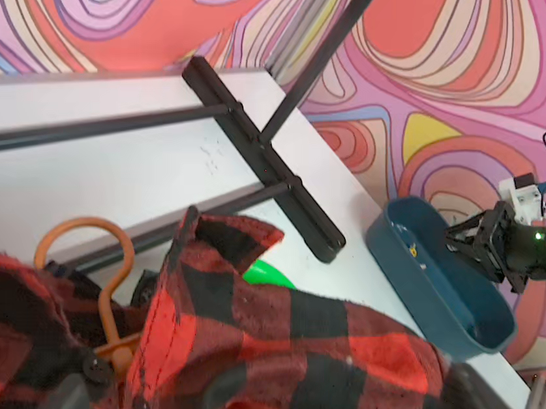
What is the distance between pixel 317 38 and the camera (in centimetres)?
90.5

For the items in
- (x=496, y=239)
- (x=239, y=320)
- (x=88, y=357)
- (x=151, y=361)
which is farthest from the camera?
(x=496, y=239)

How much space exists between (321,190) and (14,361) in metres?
0.615

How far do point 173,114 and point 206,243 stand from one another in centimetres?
38.7

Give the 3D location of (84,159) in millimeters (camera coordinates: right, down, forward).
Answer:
(-232, -54, 520)

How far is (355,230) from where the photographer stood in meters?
0.744

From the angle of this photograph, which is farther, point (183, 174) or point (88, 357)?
point (183, 174)

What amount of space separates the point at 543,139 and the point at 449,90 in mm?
159

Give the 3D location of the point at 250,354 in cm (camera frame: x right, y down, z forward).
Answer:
(-1.3, 7.4, 24.3)

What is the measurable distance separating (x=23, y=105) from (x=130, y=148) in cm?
13.9

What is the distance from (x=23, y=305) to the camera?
0.181m

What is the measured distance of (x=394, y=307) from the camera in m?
0.679

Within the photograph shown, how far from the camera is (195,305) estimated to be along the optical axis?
0.777 feet

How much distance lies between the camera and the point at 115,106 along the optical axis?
1.977ft

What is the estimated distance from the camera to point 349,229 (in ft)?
2.411

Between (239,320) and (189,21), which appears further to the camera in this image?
(189,21)

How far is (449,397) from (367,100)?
81.1cm

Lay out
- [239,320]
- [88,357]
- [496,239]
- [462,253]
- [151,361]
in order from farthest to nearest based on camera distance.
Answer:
1. [462,253]
2. [496,239]
3. [239,320]
4. [151,361]
5. [88,357]

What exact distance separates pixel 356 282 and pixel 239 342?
44.6 cm

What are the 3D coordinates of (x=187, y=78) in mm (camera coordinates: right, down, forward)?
(-149, -206, 730)

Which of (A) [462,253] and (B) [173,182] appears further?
(A) [462,253]

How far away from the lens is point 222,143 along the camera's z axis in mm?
686

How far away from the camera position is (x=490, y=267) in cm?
59.6
